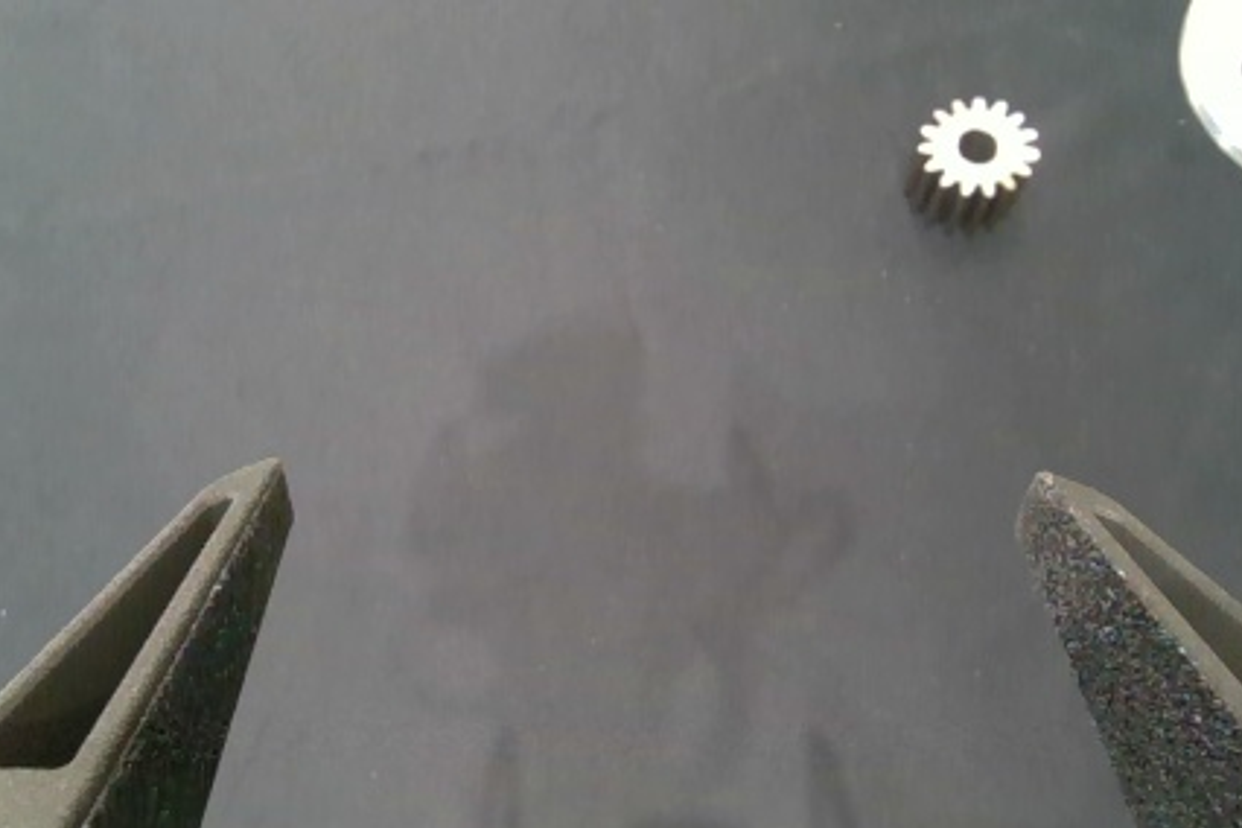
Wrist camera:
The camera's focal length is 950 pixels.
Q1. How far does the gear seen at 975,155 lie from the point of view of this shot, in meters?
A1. 0.358

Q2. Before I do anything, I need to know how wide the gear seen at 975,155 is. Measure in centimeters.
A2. 4.2

